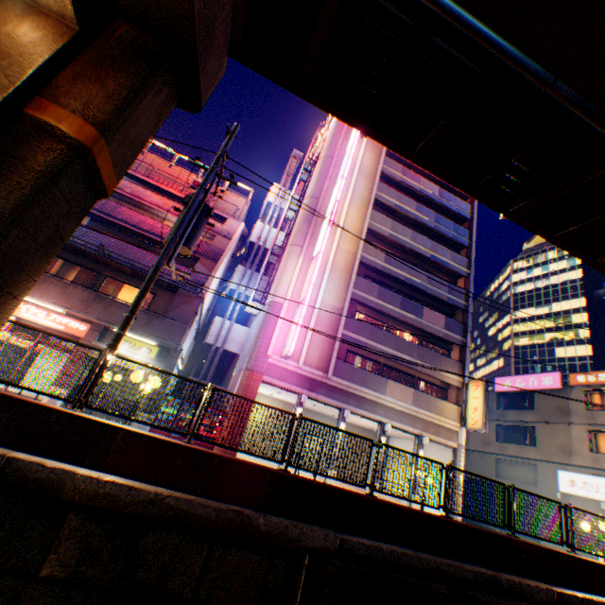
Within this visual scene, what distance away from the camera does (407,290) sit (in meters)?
24.6

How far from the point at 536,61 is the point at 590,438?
94.2 feet

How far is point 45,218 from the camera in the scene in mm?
4508

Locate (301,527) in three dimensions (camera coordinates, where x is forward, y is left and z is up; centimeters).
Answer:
(590, 3, -440)

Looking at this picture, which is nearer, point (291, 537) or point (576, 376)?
point (291, 537)

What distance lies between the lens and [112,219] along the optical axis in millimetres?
18297

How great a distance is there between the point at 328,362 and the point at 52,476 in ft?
49.9

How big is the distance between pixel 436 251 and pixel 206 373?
2265cm

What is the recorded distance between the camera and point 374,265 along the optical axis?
884 inches

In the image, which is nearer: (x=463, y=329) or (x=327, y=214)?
(x=327, y=214)

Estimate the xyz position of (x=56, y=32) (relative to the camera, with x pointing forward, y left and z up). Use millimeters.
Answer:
(4574, 3724, 4081)

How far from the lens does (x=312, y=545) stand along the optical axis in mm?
5871

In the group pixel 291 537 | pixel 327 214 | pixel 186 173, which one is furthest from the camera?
pixel 186 173

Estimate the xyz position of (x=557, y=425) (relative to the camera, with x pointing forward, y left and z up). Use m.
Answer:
(24.38, -20.53, -9.94)

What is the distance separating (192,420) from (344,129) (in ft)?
86.5

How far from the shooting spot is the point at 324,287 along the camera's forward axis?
67.5ft

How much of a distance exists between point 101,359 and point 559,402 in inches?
1267

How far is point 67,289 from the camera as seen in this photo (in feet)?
47.7

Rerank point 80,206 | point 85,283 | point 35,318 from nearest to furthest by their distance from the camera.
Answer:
point 80,206
point 35,318
point 85,283

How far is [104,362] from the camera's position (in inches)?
254

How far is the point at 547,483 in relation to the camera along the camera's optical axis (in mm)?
23453

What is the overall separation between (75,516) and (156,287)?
13820 mm
